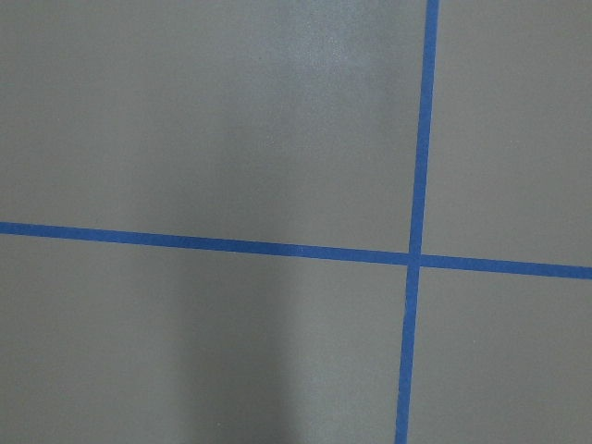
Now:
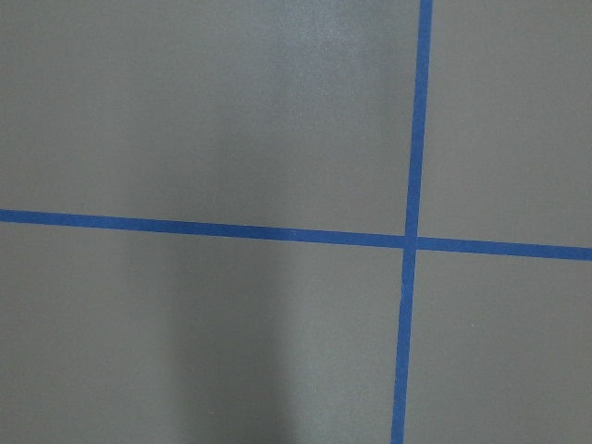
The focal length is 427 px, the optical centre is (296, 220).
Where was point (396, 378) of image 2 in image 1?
[399, 393]
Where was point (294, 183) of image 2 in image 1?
[302, 201]
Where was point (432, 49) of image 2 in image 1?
[436, 74]
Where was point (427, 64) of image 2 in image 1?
[431, 88]
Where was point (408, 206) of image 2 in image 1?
[412, 225]
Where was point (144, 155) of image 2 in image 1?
[157, 172]
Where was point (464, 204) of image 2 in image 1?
[466, 224]
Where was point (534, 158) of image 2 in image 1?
[534, 180]
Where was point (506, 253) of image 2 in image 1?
[507, 272]
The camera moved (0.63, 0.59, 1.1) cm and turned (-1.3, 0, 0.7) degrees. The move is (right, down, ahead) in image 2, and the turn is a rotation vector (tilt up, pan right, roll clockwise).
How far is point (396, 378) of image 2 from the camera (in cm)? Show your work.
Same point in image 1: (399, 393)
Lens distortion: small
Without the rotation = (399, 393) rotated by (1.3, 0, -0.7) degrees = (400, 381)
Parallax in x = 400 − 396 = 4 px, too small to triangulate
Estimated depth ≈ 34.6 cm
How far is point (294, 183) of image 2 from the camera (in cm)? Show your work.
Same point in image 1: (302, 201)
Lens distortion: small
Without the rotation = (302, 201) rotated by (1.3, 0, -0.7) degrees = (302, 191)
Parallax in x = 302 − 294 = 8 px, too small to triangulate
Estimated depth ≈ 34.8 cm
